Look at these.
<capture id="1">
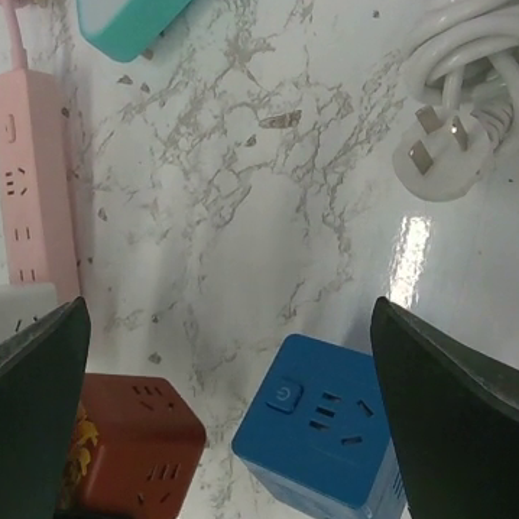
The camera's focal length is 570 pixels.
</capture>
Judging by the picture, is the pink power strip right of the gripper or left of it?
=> left
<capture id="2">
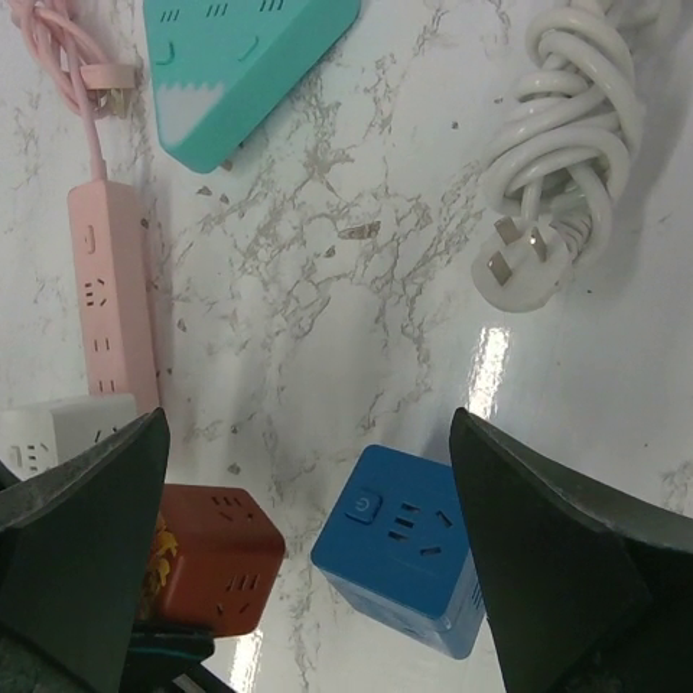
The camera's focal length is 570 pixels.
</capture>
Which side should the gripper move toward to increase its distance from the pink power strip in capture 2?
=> right
